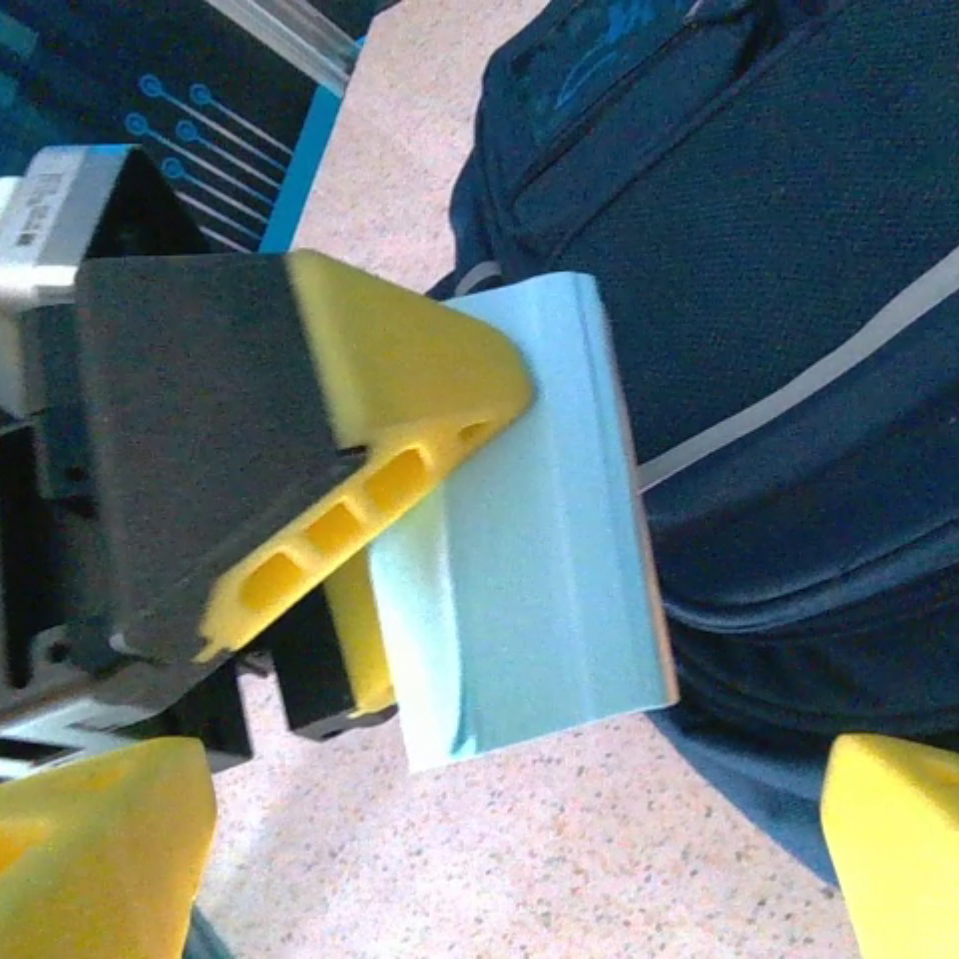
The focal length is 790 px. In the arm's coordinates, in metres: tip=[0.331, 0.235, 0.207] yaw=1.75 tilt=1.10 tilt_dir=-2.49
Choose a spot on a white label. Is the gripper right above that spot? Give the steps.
White label: at (52, 190)
Going straight down, the gripper lands at: (827, 812)
Offset right in the image ≈ -0.086 m
Offset up in the image ≈ 0.120 m
Image right, in the arm's axes = (cos(yaw), sin(yaw)) = (cos(1.75), sin(1.75)) = (-0.178, 0.984)
Image up, in the arm's axes = (-sin(yaw), cos(yaw)) = (-0.984, -0.178)
Move = offset right × image right + offset up × image up = -0.086 × (-0.178, 0.984) + 0.120 × (-0.984, -0.178) = (-0.103, -0.106) m
Goal = tip + move = (0.331, 0.235) + (-0.103, -0.106) = (0.228, 0.129) m
Length of the move = √((-0.103)² + (-0.106)²) = 0.148 m
Lined up (within 0.02 m)? 0.148 ≥ 0.02, so no
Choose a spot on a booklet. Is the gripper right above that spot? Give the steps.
Booklet: at (532, 540)
Going straight down, the gripper lands at: (827, 812)
Offset right in the image ≈ -0.008 m
Offset up in the image ≈ 0.037 m
Image right, in the arm's axes = (cos(yaw), sin(yaw)) = (cos(1.75), sin(1.75)) = (-0.178, 0.984)
Image up, in the arm's axes = (-sin(yaw), cos(yaw)) = (-0.984, -0.178)
Move = offset right × image right + offset up × image up = -0.008 × (-0.178, 0.984) + 0.037 × (-0.984, -0.178) = (-0.035, -0.014) m
Goal = tip + move = (0.331, 0.235) + (-0.035, -0.014) = (0.296, 0.221) m
Length of the move = √((-0.035)² + (-0.014)²) = 0.038 m
Lined up (within 0.02 m)? 0.038 ≥ 0.02, so no
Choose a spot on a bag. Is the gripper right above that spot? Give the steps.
Bag: at (862, 300)
Going straight down, the gripper lands at: (827, 812)
Offset right in the image ≈ 0.029 m
Offset up in the image ≈ 0.114 m
Image right, in the arm's axes = (cos(yaw), sin(yaw)) = (cos(1.75), sin(1.75)) = (-0.178, 0.984)
Image up, in the arm's axes = (-sin(yaw), cos(yaw)) = (-0.984, -0.178)
Move = offset right × image right + offset up × image up = 0.029 × (-0.178, 0.984) + 0.114 × (-0.984, -0.178) = (-0.117, 0.008) m
Goal = tip + move = (0.331, 0.235) + (-0.117, 0.008) = (0.214, 0.243) m
Length of the move = √((-0.117)² + 0.008²) = 0.117 m
Lined up (within 0.02 m)? 0.117 ≥ 0.02, so no
